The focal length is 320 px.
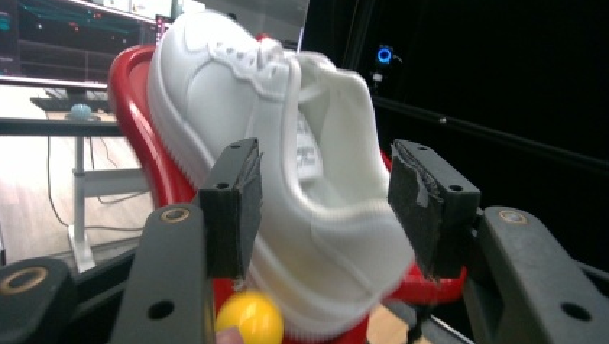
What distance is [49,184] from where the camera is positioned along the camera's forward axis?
6.096ft

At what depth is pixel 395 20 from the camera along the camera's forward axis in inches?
52.22

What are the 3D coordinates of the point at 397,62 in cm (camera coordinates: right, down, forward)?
(39.6, -46.8, 134.0)

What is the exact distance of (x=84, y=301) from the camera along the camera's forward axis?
6.4cm

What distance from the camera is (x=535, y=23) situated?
1.02m

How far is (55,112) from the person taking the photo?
114.3cm

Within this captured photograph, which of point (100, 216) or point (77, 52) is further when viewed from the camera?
point (100, 216)

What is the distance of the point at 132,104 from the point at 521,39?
1251 millimetres

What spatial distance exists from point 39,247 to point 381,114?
1721 mm

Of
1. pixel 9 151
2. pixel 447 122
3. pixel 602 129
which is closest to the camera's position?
pixel 602 129

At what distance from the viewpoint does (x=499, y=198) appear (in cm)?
115.0

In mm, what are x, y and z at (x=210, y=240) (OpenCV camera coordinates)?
(-24, 18, 81)

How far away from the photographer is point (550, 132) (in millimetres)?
1027

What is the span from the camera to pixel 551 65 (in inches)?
39.44

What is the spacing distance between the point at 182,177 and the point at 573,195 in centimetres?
124.4

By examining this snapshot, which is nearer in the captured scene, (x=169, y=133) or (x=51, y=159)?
(x=169, y=133)

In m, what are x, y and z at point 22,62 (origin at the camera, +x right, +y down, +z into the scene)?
(-1.051, -0.407, 1.166)

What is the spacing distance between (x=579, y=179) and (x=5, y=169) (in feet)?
9.62

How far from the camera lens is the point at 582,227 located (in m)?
1.00

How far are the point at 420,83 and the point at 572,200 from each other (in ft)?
2.18

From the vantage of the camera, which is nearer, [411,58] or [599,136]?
[599,136]

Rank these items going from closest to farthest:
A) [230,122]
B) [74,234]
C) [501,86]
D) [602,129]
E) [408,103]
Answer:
[230,122]
[602,129]
[501,86]
[408,103]
[74,234]

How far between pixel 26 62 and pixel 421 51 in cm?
152.5
